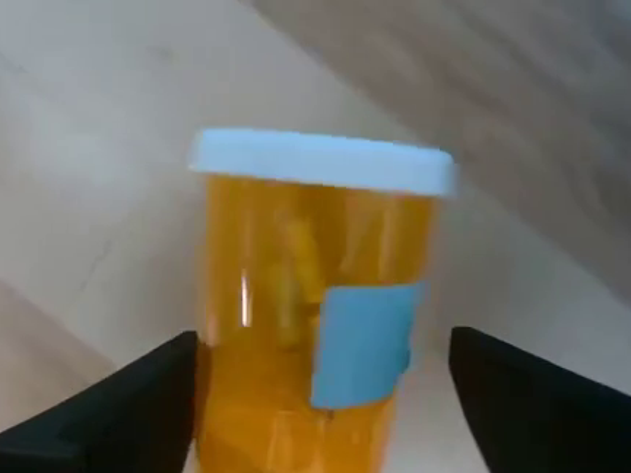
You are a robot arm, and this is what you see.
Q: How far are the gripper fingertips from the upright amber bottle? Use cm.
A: 3.0 cm
